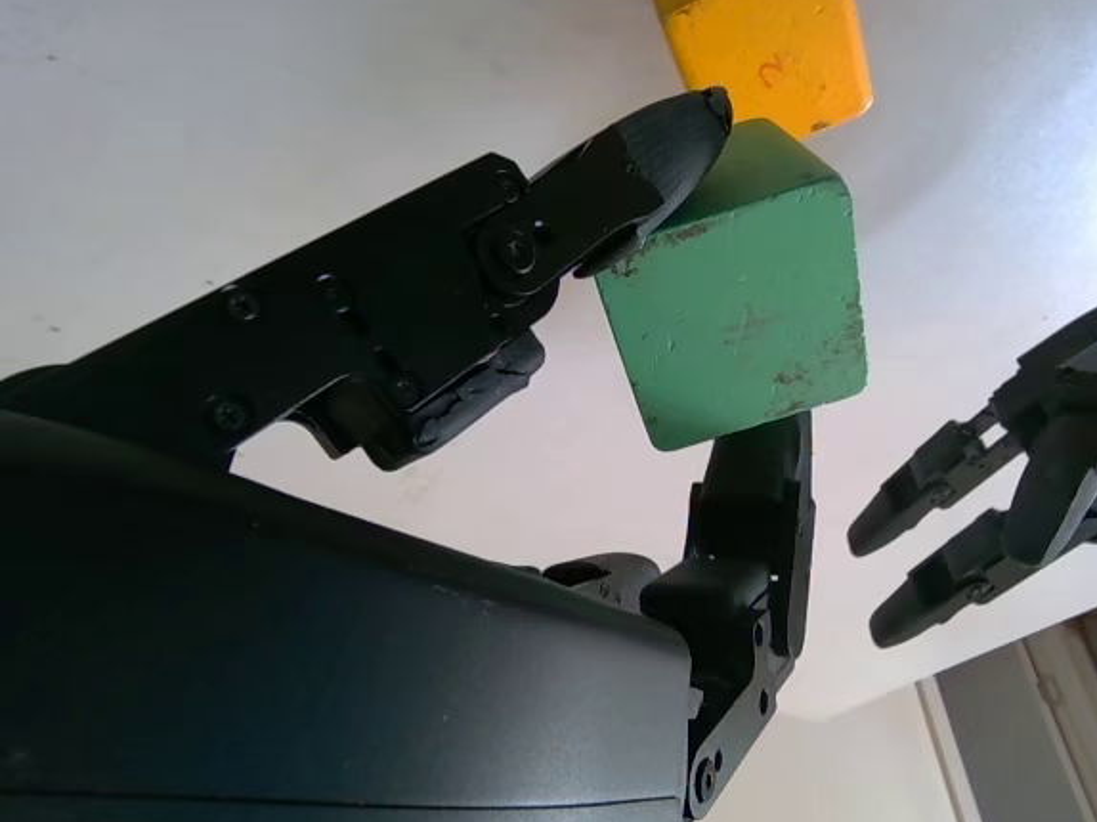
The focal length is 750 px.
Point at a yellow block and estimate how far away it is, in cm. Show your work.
Position in the image: (767, 50)
Edges: (679, 64), (868, 64)
Apparent size = 868 - 679 = 189 px
Physical size ≈ 5.2 cm
Depth = focal length × physical size / apparent size = 750 × 5.2 / 189 = 20.6 cm
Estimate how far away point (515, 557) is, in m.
0.599
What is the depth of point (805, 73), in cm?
20.3
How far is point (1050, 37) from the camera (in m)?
0.291
